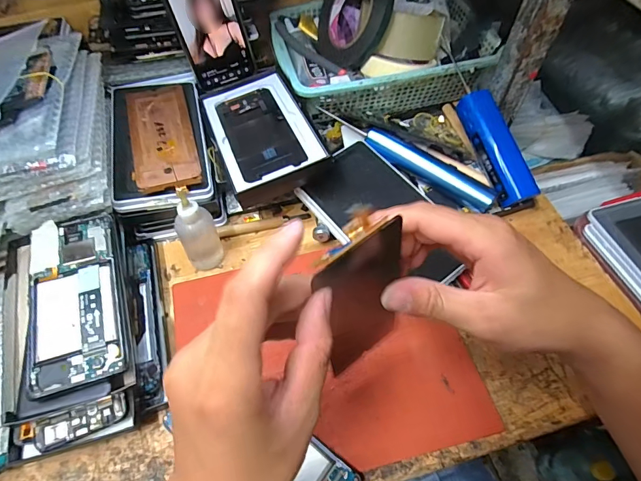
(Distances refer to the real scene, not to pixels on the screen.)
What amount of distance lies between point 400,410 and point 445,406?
37 millimetres

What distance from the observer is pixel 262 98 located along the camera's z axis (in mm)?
453

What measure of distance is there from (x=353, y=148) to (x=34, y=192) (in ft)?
1.044

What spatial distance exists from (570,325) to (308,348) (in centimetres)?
15.5

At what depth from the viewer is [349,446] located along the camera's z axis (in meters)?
0.325

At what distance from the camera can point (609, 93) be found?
26.70 inches

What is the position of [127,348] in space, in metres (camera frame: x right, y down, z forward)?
(-0.157, 0.088, 0.320)

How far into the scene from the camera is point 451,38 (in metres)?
0.558

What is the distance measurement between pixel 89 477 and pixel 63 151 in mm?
268

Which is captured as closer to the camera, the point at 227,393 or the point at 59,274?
the point at 227,393

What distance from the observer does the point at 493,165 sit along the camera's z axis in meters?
0.438

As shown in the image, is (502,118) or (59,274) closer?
(59,274)

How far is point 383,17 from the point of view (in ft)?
1.526

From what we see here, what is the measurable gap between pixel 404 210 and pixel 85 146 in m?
0.288

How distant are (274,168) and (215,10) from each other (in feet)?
0.655

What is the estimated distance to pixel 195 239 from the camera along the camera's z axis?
38.4 centimetres

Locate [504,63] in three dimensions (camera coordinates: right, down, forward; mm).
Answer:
(187, -181, 423)

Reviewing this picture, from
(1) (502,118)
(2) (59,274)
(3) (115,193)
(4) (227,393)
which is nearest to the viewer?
(4) (227,393)

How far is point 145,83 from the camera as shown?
1.550 ft

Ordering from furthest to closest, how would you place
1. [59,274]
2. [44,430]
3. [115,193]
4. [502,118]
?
[502,118], [115,193], [59,274], [44,430]

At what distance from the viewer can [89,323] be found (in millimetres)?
317

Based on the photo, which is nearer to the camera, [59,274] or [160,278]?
[59,274]

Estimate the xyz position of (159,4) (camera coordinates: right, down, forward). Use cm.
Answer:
(-17.6, -25.7, 43.0)
